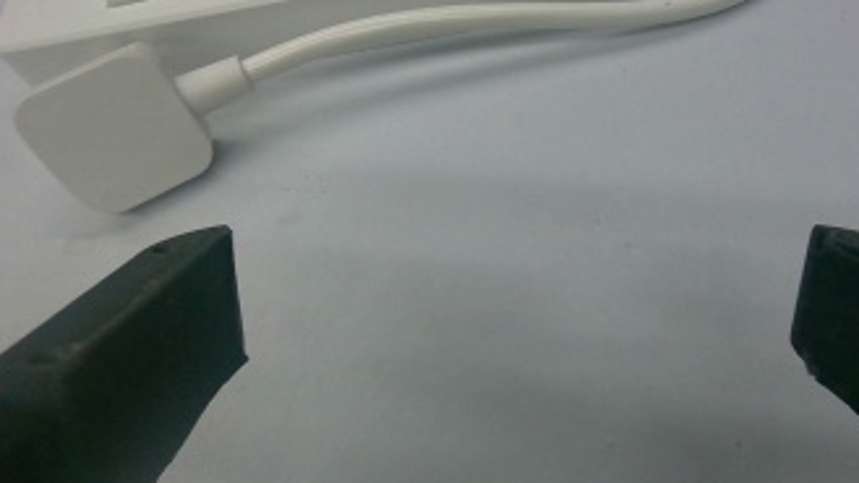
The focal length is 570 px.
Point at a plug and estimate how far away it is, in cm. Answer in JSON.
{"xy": [110, 126], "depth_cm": 13.9}
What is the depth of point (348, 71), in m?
0.174
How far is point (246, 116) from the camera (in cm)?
17.0
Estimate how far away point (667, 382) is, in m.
0.120
